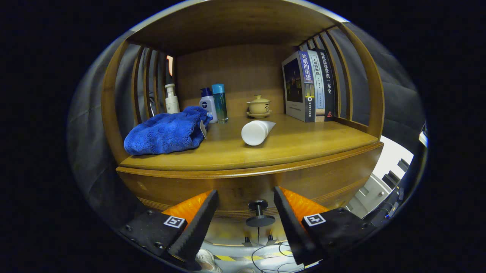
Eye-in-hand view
<question>width of the white tube located at (255, 130) less than 70 millimeters? Return a boolean.</question>
<answer>True</answer>
<question>To reach the white tube located at (255, 130), does the blue towel located at (169, 134) need to go left or right, judging by the image?</question>
<answer>right</answer>
